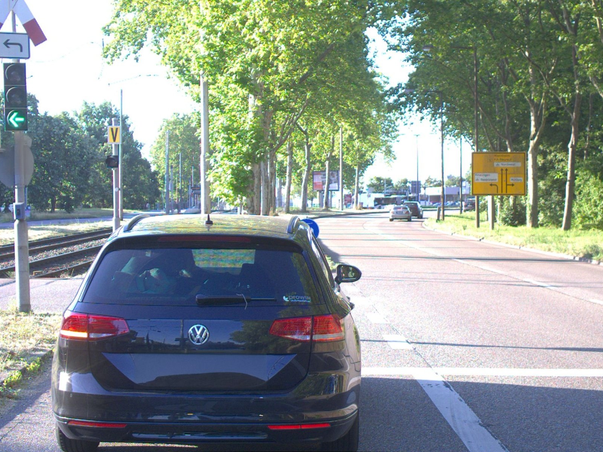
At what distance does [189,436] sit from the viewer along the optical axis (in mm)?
6708

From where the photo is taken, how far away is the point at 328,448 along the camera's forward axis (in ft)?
22.0

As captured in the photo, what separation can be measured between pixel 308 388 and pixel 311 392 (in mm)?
111

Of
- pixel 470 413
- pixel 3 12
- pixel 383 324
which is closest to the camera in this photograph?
pixel 470 413

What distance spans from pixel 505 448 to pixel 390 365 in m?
4.15

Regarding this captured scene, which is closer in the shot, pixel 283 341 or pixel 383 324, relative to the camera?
pixel 283 341

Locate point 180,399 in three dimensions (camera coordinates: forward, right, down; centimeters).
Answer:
(668, -63, 89)

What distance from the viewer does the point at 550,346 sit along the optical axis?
46.6 feet

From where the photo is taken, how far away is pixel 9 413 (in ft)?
30.3

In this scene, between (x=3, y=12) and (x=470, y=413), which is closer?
(x=470, y=413)

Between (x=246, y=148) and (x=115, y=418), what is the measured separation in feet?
113

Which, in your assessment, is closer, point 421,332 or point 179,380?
point 179,380

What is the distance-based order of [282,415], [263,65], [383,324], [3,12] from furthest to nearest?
1. [263,65]
2. [383,324]
3. [3,12]
4. [282,415]

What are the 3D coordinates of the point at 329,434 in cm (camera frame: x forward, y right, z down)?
(670, 15, 108)

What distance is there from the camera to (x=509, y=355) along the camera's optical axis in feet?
43.8

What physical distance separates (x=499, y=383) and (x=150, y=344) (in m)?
5.16

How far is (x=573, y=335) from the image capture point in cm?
1550

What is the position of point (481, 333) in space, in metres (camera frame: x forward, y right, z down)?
(15.45, 2.15, 1.28)

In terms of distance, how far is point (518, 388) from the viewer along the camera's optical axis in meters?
10.9

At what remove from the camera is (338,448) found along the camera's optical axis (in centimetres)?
673

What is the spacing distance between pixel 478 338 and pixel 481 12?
170ft

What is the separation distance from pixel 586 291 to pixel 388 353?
1127 cm

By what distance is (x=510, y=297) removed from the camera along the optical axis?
2173cm
